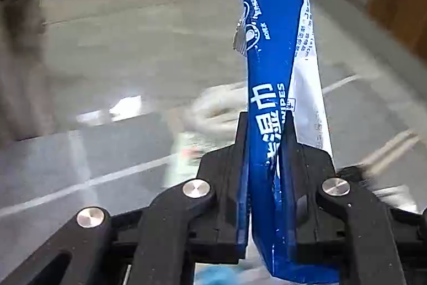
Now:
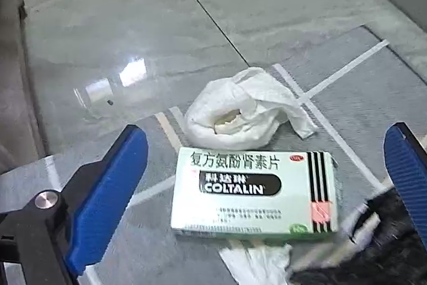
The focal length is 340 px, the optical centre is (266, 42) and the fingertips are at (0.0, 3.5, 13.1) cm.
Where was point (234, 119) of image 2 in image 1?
[223, 115]
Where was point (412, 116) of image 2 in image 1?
[372, 134]
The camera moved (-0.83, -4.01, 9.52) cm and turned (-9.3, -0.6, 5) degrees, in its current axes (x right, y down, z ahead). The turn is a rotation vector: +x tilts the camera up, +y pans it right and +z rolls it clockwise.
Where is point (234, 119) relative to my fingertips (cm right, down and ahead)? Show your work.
Match in image 1: (223, 115)
Lens distortion: small
Corrected for the turn = (223, 115) rotated by (9.3, 0.6, -5) degrees = (232, 62)
Parallax in y = 62 − 119 = -57 px
Pixels from centre = 62 − 42 = 20 px
Depth = (focal length × move down − pixels from centre × move ahead) ÷ parallax = (340 × (-4.01) − 20 × 9.52) ÷ (-57) = (-1363.4 − 190.4) ÷ (-57) = -1553.8 ÷ (-57) = 27.3 cm
Right of the camera = (x − centre x) × depth ÷ focal length = (234 − 266) × 27.3 ÷ 340 = -2.6 cm
Down from the camera = (y − centre y) × depth ÷ focal length = (119 − 42) × 27.3 ÷ 340 = 6.2 cm
From the fingertips = (right, down, depth) − fingertips = (-2.6, 6.2, 27.3) − (0.0, 3.5, 13.1) = (-2.6, 2.7, 14.2) cm
Between the fingers? no
